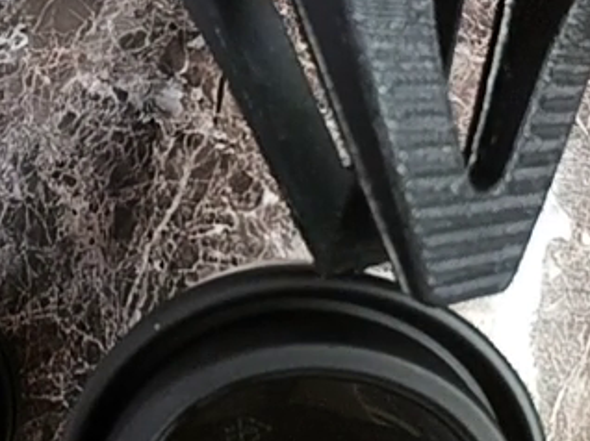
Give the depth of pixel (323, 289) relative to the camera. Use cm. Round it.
Along the camera's viewing axis, pixel (323, 289) is 10 centimetres out.
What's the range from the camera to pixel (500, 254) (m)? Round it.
The z-distance from the camera to pixel (500, 254) is 0.08 metres.
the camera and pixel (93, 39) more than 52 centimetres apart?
no
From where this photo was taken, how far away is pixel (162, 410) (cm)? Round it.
The z-distance from the camera to pixel (162, 410) is 9 centimetres.
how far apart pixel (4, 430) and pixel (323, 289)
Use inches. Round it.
The direct distance between pixel (4, 430) and pixel (323, 289) works out to 6 inches.
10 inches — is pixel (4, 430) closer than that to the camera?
yes
